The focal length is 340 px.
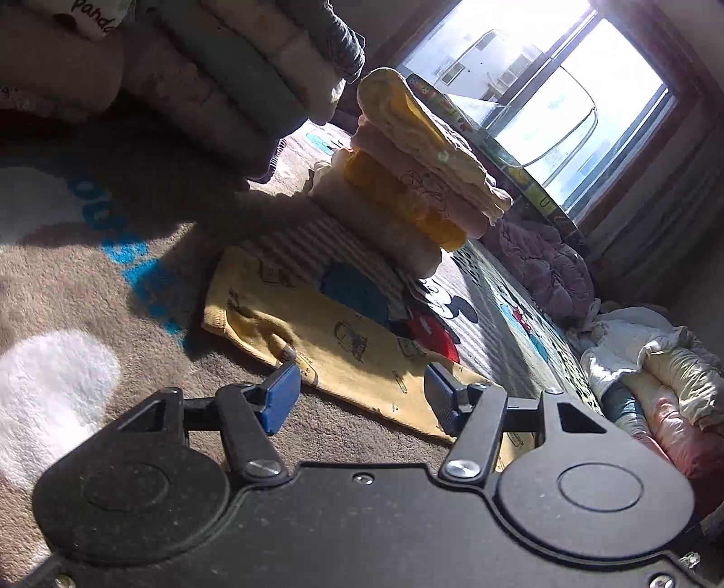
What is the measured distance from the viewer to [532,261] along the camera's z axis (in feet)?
4.652

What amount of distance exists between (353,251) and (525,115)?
5.668 feet

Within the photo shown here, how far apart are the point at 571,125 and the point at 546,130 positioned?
166 mm

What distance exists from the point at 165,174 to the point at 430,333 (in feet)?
1.002

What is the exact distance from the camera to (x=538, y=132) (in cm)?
152.4

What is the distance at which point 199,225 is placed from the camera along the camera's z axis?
0.674 feet

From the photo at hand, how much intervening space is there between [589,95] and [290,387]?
2126mm

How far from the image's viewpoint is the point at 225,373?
155 millimetres

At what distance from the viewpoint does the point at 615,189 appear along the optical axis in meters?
1.317

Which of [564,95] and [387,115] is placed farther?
[564,95]

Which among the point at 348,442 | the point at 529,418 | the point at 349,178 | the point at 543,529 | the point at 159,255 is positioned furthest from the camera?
the point at 349,178

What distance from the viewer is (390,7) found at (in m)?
1.267

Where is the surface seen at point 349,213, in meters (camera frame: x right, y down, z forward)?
(-0.016, -0.090, 0.381)

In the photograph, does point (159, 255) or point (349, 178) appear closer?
point (159, 255)

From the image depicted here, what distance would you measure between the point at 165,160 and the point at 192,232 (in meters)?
0.077

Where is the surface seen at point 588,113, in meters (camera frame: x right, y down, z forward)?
(1.260, -1.001, 1.386)

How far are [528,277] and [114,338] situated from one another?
1527mm

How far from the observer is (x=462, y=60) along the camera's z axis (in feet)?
4.760

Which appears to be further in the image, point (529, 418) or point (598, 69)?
point (598, 69)

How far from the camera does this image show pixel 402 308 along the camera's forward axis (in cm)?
36.0

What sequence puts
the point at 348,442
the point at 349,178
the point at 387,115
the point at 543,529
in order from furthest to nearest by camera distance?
the point at 349,178
the point at 387,115
the point at 348,442
the point at 543,529

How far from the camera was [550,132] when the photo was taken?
1.501 m

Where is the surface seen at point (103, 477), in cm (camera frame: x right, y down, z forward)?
(-5.4, 3.8, 4.6)
